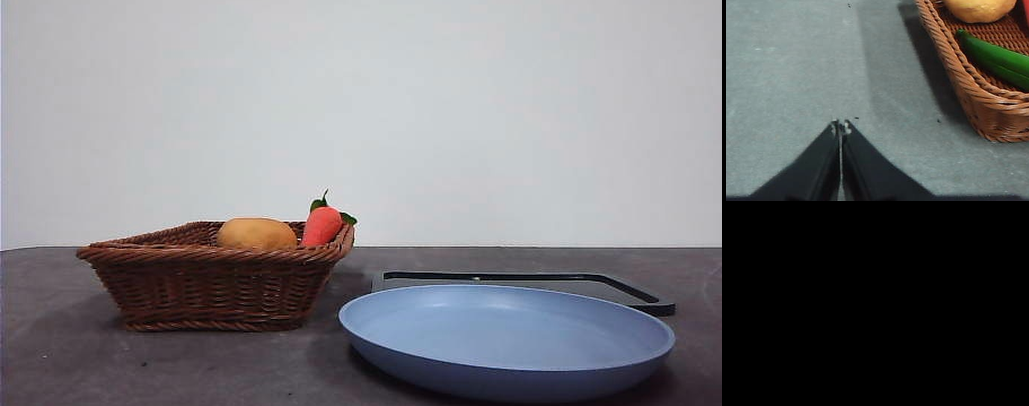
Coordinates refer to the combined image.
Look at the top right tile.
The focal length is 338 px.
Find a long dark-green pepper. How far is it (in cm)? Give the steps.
Position in the image: (1018, 64)
Endpoints: (1007, 82), (1018, 53)
Span in pixels = √((1018 - 1007)² + (82 - 53)²) = 31 px
Real span ≈ 2.8 cm
Depth = focal length · real span / span in pixels = 338 · 2.8 / 31 = 30.5 cm
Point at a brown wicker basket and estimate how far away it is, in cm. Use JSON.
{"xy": [969, 80], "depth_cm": 25.3}
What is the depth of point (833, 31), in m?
0.437
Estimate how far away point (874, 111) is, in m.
0.310
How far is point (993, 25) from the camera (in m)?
0.424
